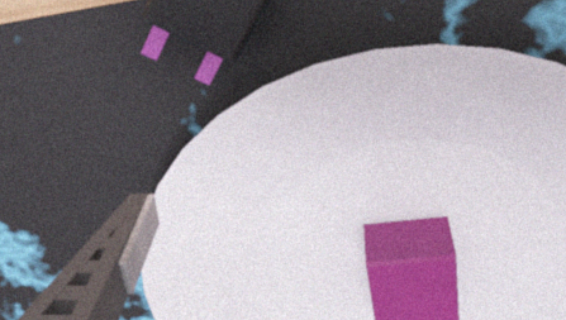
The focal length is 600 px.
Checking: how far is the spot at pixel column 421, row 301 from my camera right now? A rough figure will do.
About 0.28 m.
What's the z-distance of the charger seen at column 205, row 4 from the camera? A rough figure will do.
About 0.21 m.
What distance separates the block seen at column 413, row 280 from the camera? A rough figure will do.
About 0.27 m.
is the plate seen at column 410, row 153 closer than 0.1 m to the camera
No.
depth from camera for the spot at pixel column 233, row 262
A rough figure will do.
About 0.30 m.
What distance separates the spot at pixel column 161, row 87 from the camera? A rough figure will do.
About 0.26 m.
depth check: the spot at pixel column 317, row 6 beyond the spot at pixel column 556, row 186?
No.
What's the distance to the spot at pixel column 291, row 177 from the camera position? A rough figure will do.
About 0.27 m.
